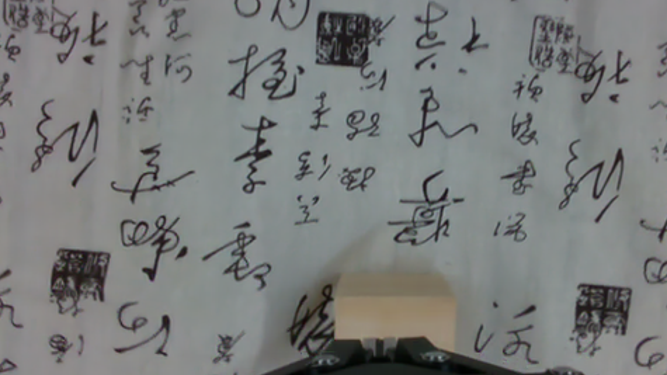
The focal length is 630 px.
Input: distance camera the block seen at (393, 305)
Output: ~316mm.
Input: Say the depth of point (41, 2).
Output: ~374mm.
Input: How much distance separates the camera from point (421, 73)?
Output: ~360mm.
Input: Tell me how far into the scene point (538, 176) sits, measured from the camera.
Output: ~356mm.
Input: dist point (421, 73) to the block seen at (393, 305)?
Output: ~133mm.
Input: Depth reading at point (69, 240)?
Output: ~380mm.
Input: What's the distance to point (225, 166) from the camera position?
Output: ~372mm.
